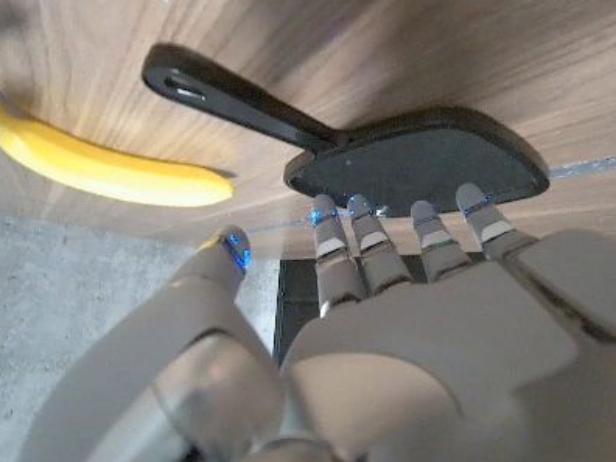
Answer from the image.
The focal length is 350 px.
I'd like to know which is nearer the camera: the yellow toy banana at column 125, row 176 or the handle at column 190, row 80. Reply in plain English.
That's the handle.
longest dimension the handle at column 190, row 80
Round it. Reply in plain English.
Around 0.11 m, longest side.
